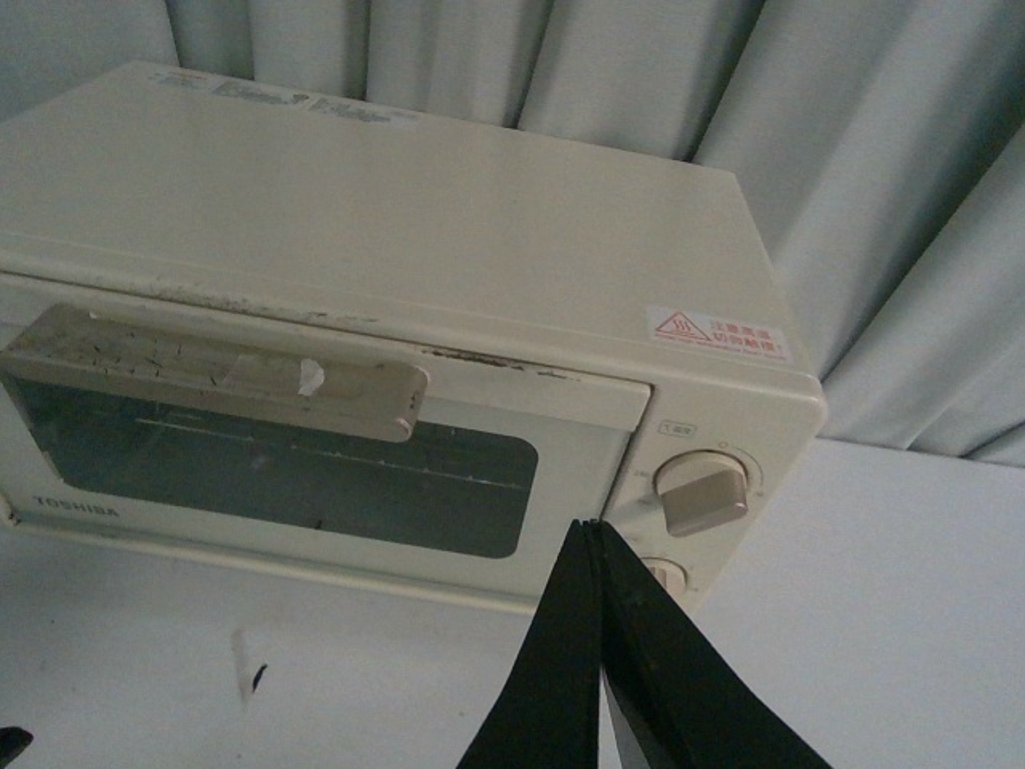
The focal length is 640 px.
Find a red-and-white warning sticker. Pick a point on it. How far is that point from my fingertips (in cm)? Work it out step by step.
Where the fingertips would meet: at (563, 535), depth ≈ 10.0 cm
Red-and-white warning sticker: at (681, 327), depth ≈ 24.0 cm
Forward = object depth - fingertip depth = 24.0 - 10.0 = 14.0 cm
Right of the fingertips ≈ 5.5 cm
Down from the fingertips ≈ -4.7 cm
Straight-line distance = sqrt(forward^2 + right^2 + down^2) = sqrt(14.0^2 + 5.5^2 + (-4.7)^2) = 15.8 cm
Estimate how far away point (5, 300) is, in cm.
22.0
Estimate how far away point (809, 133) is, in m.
0.343
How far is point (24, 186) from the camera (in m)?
0.244
